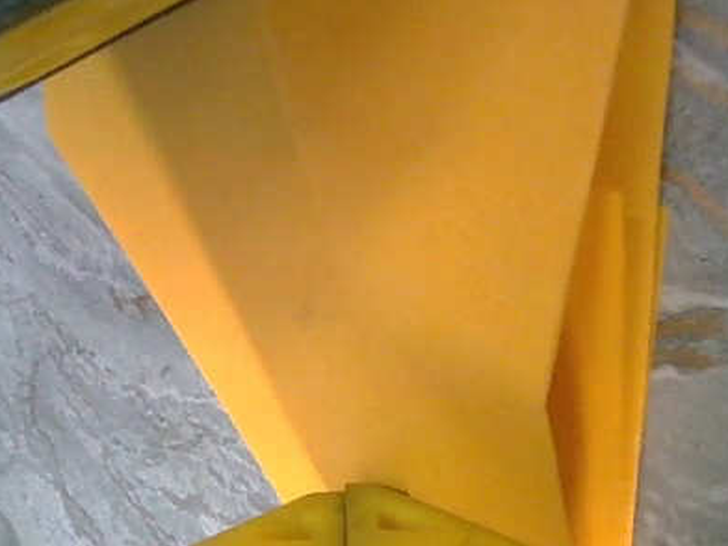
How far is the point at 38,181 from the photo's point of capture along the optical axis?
0.439ft

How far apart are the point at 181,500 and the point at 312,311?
0.181ft

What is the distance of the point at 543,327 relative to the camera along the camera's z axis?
2.81 inches

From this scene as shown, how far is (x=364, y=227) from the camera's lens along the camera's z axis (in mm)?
82

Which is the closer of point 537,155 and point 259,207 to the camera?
point 537,155

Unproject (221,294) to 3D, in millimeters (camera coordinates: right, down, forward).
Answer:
(-20, 3, 103)

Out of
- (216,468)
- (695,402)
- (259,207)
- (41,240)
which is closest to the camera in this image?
(695,402)

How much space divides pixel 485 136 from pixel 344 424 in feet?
0.14

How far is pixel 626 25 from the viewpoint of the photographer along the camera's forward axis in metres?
0.06

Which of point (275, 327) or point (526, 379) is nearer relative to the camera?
point (526, 379)

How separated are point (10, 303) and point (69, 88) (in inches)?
2.31

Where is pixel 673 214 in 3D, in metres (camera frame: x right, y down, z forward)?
(0.026, -0.005, 0.063)

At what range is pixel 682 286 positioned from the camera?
0.06 meters

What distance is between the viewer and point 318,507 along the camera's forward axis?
8.5cm

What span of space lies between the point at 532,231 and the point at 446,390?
21 mm

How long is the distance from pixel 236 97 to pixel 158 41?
0.056 ft

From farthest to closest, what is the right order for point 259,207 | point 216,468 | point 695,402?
point 216,468 → point 259,207 → point 695,402

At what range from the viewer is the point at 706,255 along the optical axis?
6.2 cm

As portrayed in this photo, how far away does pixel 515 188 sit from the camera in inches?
2.73

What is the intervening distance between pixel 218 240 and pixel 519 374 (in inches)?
1.82

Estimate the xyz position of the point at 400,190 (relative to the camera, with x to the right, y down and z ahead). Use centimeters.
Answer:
(0.4, -0.9, 7.7)

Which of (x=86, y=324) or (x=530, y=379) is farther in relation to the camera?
(x=86, y=324)

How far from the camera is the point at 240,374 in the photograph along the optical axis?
10.5 cm
